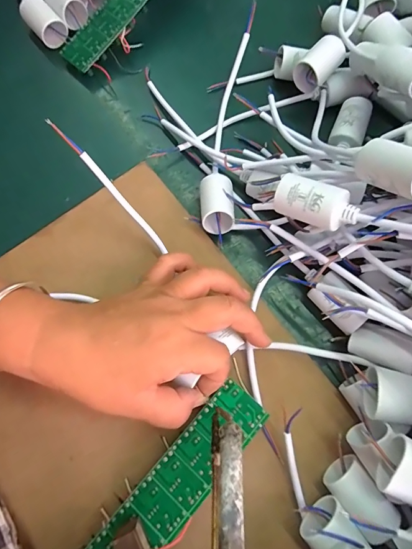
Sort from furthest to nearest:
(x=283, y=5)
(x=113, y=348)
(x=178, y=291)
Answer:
(x=283, y=5), (x=178, y=291), (x=113, y=348)

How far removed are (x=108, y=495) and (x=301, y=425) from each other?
0.142m

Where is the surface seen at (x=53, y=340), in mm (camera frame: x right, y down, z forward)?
(-89, 38, 217)

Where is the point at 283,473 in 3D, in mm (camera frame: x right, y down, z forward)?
(54, 138, 262)

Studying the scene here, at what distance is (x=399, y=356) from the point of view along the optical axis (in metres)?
0.247

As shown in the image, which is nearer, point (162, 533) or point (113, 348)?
point (113, 348)

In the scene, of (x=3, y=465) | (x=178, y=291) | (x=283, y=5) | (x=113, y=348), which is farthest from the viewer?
(x=283, y=5)

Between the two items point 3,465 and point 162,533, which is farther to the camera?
point 3,465

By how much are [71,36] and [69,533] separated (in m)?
0.421

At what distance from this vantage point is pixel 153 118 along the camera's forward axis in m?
0.335

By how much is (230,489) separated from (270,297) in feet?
0.465

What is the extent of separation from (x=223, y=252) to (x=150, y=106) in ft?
0.525

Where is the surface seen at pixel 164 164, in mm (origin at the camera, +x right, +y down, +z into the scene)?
(-38, -102, 331)

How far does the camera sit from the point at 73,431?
276mm

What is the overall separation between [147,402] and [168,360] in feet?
0.094

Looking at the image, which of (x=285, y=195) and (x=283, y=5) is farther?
(x=283, y=5)

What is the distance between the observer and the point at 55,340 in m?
0.217

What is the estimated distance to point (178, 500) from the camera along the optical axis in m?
0.250

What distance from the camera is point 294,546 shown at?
251 millimetres

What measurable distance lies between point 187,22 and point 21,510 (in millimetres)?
453

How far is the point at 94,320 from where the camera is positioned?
230 millimetres

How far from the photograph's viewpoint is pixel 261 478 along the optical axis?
0.266 metres

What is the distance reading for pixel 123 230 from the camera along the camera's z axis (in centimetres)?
30.5
